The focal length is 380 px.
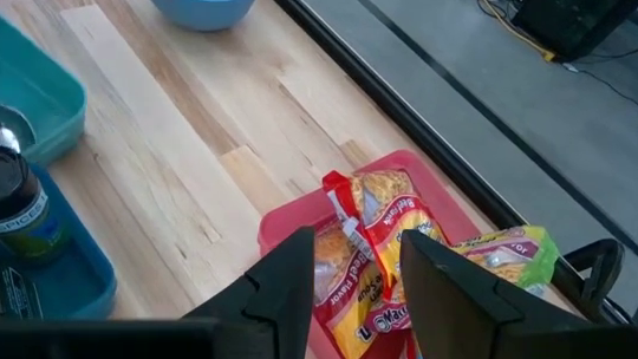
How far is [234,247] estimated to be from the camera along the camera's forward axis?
363mm

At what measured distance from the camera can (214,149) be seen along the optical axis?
1.358 ft

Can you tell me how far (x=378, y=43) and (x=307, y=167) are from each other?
6.009 feet

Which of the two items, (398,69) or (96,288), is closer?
(96,288)

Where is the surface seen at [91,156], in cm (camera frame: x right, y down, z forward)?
(-22.1, -2.2, 37.3)

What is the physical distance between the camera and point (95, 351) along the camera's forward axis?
0.04 metres

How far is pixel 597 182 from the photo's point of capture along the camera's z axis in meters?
1.93

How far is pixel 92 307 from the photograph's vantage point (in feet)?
0.84

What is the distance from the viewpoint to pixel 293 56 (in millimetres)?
522

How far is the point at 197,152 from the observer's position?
406 mm

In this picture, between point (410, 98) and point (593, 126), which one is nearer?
point (410, 98)

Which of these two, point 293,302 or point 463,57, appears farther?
point 463,57

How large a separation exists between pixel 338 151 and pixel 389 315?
0.709 feet

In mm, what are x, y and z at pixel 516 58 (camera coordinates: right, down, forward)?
(1228, -752, 2353)

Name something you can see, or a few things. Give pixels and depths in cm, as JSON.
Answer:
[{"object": "red-and-yellow snack packet", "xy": [362, 271], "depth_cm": 32.7}]

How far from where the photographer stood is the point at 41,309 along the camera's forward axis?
0.29 metres

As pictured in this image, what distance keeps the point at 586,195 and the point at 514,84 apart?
740 mm

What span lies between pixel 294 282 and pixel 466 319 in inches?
1.23
